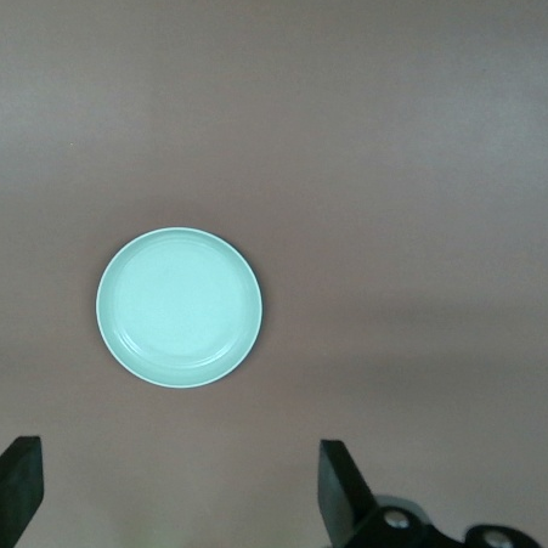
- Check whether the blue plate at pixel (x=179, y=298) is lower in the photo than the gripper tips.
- No.
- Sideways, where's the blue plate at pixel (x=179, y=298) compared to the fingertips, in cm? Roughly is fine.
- 3 centimetres left.
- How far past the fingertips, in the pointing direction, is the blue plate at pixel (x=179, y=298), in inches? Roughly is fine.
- The blue plate at pixel (x=179, y=298) is 16 inches ahead.
